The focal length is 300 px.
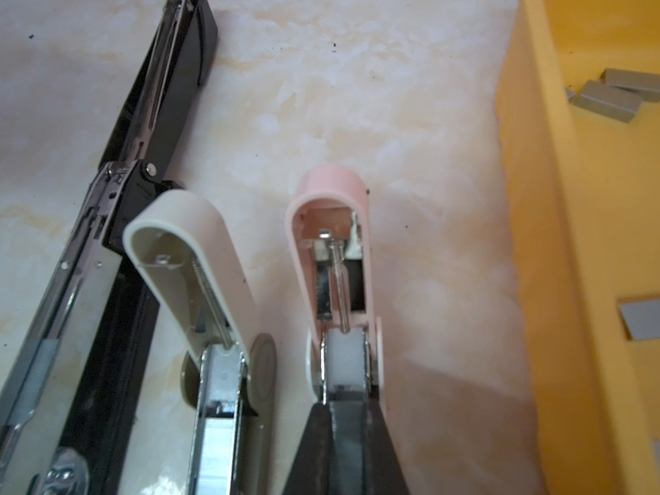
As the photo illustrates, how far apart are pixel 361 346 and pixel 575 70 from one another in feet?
0.61

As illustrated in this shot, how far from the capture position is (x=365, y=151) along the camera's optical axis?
166 millimetres

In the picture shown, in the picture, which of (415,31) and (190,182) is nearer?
(190,182)

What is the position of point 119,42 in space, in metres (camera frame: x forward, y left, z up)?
(0.243, 0.165, 0.151)

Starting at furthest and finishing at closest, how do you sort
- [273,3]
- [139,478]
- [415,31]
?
[273,3], [415,31], [139,478]

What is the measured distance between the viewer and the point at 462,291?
129mm

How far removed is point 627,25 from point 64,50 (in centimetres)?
38.3

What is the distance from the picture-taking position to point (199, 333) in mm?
108

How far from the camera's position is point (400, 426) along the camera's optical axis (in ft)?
0.37

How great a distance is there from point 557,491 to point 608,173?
12.9cm

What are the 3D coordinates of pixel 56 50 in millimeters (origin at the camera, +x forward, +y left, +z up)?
(251, 219, 148)

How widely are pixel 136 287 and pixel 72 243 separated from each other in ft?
0.10

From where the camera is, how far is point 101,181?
0.15 meters

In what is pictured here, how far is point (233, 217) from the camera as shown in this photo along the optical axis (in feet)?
0.53

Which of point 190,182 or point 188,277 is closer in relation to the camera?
point 188,277

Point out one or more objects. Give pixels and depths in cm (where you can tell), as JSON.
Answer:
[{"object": "pink stapler", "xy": [334, 184], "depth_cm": 7.4}, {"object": "yellow tray", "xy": [538, 212]}]

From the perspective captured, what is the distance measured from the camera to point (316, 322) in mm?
101

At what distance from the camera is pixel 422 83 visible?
0.588 ft
